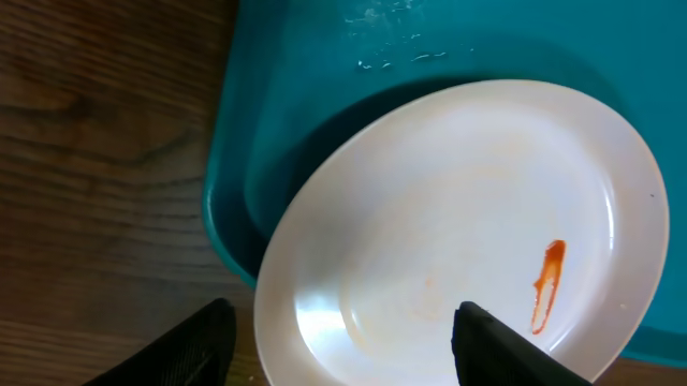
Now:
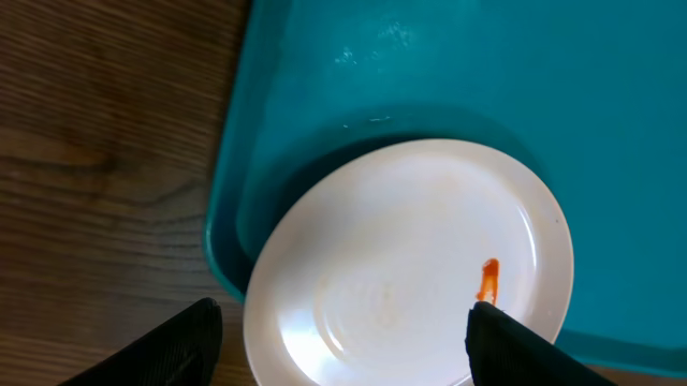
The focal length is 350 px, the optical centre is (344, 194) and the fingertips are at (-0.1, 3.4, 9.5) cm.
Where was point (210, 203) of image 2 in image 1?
[210, 167]
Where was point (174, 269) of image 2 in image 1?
[169, 244]
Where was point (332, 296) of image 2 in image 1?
[361, 282]
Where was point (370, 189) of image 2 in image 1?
[412, 151]
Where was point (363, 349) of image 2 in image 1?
[393, 341]
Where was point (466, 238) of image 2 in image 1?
[529, 215]
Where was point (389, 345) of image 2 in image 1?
[425, 339]
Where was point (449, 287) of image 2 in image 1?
[503, 274]
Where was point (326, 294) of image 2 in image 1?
[354, 279]
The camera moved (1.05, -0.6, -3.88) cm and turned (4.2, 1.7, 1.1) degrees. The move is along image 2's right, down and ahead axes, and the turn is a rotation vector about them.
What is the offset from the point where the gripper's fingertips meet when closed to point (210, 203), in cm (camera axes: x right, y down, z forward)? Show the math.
Same point in image 1: (210, 167)
Lens distortion: small
With the camera's turn undone = (210, 167) rotated by (-4.2, -1.7, -1.1) degrees = (198, 195)
Disparity in x = 198 - 210 = -12 px
Pixels from centre = 198 - 344 = -146 px
Depth = (focal length * move right - pixels from centre * move ahead) / disparity = (350 * 1.05 - (-146) * (-3.88)) / (-12) = (367.5 - 566.48) / (-12) = -198.98 / (-12) = 16.6 cm
Right of the camera = (x - centre x) * depth / focal length = (210 - 344) * 16.6 / 350 = -6.4 cm
Down from the camera = (y - centre y) * depth / focal length = (203 - 194) * 16.6 / 350 = 0.4 cm
From the fingertips = (right, down, depth) - fingertips = (-6.4, 0.4, 16.6) - (-0.1, 3.4, 9.5) = (-6.3, -3.0, 7.1) cm
Between the fingers? no
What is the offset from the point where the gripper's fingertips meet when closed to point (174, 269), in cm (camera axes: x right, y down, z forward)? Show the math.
Same point in image 1: (169, 244)
Lens distortion: small
With the camera's turn undone = (169, 244) rotated by (-4.2, -1.7, -1.1) degrees = (155, 275)
Disparity in x = 155 - 174 = -19 px
Pixels from centre = 155 - 344 = -189 px
Depth = (focal length * move right - pixels from centre * move ahead) / disparity = (350 * 1.05 - (-189) * (-3.88)) / (-19) = (367.5 - 733.32) / (-19) = -365.82 / (-19) = 19.3 cm
Right of the camera = (x - centre x) * depth / focal length = (174 - 344) * 19.3 / 350 = -9.4 cm
Down from the camera = (y - centre y) * depth / focal length = (269 - 194) * 19.3 / 350 = 4.1 cm
From the fingertips = (right, down, depth) - fingertips = (-9.4, 4.1, 19.3) - (-0.1, 3.4, 9.5) = (-9.3, 0.7, 9.8) cm
Between the fingers? no
